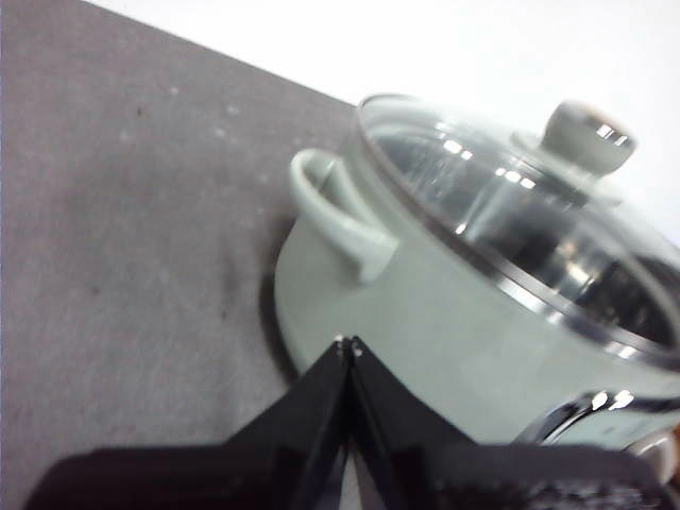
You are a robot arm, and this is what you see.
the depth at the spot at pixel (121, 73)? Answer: 512 mm.
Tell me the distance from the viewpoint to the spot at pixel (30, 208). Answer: 301 mm.
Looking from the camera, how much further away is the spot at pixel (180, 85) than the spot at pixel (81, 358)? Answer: 318 mm.
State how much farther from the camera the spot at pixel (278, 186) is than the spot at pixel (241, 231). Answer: 87 mm.
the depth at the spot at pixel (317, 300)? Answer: 255 mm.
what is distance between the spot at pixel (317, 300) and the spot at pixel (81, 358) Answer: 120 mm.
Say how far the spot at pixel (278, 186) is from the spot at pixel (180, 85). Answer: 200 mm.
